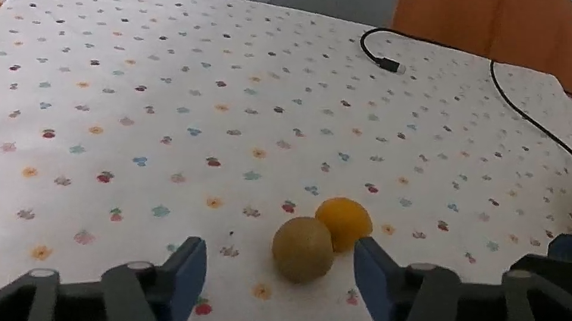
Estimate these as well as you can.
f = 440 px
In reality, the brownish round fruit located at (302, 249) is 2.4 cm wide.
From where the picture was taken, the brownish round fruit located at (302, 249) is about 16.8 cm away.
